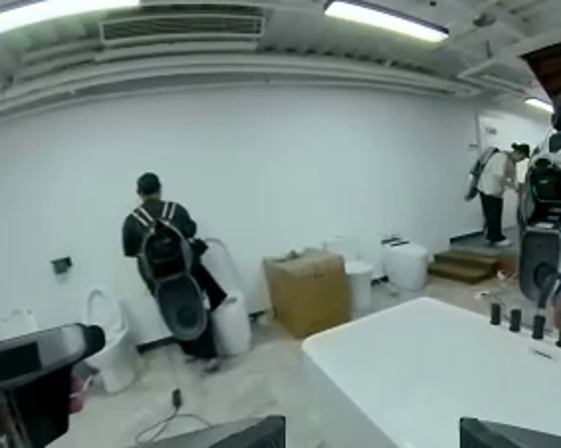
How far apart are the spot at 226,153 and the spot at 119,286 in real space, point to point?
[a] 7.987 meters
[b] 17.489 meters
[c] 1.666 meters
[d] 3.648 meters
[c] 1.666 meters
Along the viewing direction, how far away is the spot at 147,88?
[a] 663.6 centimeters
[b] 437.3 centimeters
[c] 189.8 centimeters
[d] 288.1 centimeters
[d] 288.1 centimeters
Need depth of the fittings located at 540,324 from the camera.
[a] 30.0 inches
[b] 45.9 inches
[a] 30.0 inches
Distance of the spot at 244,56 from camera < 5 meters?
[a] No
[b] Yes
[b] Yes
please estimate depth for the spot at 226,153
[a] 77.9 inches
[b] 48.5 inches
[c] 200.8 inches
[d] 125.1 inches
[d] 125.1 inches
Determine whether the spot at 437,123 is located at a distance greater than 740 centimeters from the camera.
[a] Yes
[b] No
[b] No
